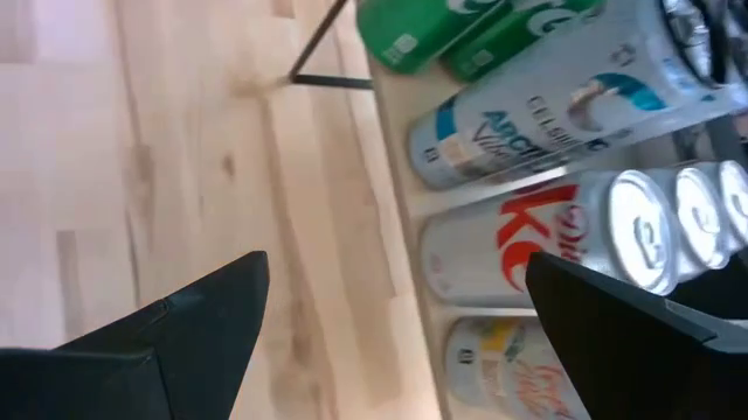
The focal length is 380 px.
Q: Which direction in the camera image, right or left, would you advise sending the gripper so it ends up farther from the green can at <503, 35>?
A: Left
Q: If y coordinates were measured upward from the bottom edge of the photo, which of the silver can at <684, 182> or the green can at <503, 35> would have the smaller y?
A: The silver can
Q: In this frame rotated by 180 degrees, is the green can at <503, 35> to the left or right of the silver can at <684, 182>?
A: Right
Q: To centre the silver can at <684, 182> in the photo, should the camera be panned left or right?
A: Right
Q: Ranked by vertical place in the image, with rank 1 nearest the top edge, which of the silver can at <684, 182> or the green can at <503, 35> has the lower-numbered rank?
A: The green can
